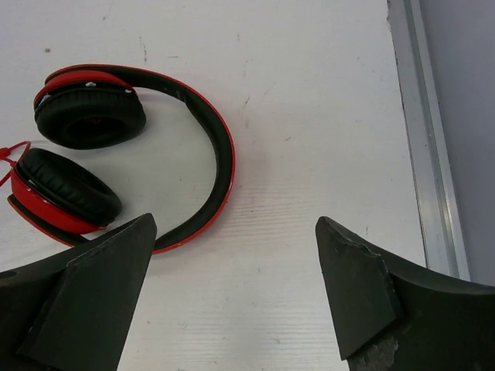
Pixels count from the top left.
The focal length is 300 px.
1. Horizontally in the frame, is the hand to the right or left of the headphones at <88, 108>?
Right.
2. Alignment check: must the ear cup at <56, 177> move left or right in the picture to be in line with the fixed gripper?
Right.
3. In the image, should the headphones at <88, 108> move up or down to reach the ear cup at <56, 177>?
Down.
